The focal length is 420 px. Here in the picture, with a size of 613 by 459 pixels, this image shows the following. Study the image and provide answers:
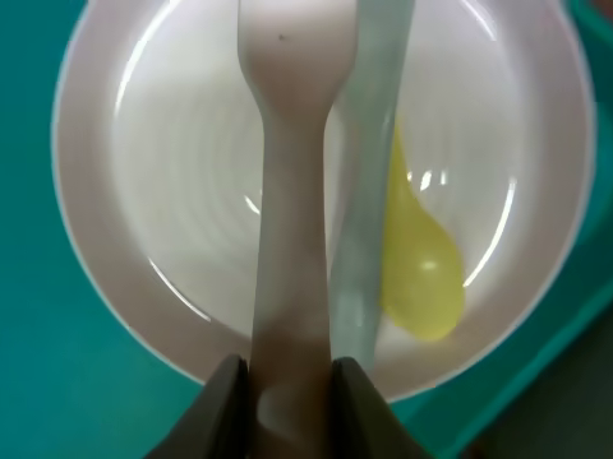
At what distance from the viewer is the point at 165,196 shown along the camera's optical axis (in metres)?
0.167

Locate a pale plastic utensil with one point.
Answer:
(290, 191)

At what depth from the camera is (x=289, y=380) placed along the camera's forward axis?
8.3cm

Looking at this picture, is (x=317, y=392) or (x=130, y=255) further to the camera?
(x=130, y=255)

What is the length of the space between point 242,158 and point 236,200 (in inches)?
0.67

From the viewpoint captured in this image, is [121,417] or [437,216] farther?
[121,417]

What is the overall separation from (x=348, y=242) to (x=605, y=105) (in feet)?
0.357

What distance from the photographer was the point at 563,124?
0.482ft

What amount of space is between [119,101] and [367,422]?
14.9 centimetres

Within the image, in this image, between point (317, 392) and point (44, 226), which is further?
point (44, 226)

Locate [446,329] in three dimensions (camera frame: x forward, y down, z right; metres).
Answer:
(0.165, 0.039, 0.055)

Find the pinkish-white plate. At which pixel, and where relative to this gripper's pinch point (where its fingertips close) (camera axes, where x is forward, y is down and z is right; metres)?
(141,191), offset (0.071, -0.050, -0.063)

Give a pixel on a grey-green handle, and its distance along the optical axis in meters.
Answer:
(368, 191), 0.162 meters

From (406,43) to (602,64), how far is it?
2.70 inches

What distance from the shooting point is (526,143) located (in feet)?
0.509

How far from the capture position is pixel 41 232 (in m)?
0.176

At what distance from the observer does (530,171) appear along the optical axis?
0.156m

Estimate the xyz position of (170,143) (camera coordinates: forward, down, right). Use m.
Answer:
(0.164, -0.035, -0.055)

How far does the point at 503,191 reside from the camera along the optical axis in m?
0.161

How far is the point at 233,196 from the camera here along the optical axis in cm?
16.7
